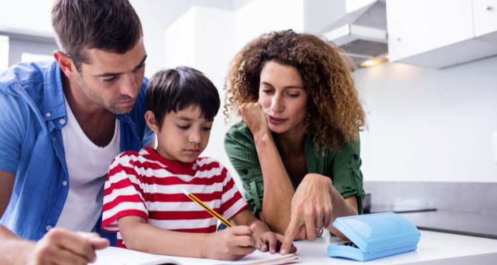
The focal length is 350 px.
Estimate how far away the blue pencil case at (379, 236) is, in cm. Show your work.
Edges: (328, 246), (420, 236)
Physical span: about 18.7 cm
Apparent span = sqrt((420 - 328)^2 + (246 - 236)^2) = 93 px
Distance from the camera = focal length * physical span / apparent span = 350 * 18.7 / 93 = 70.4 cm
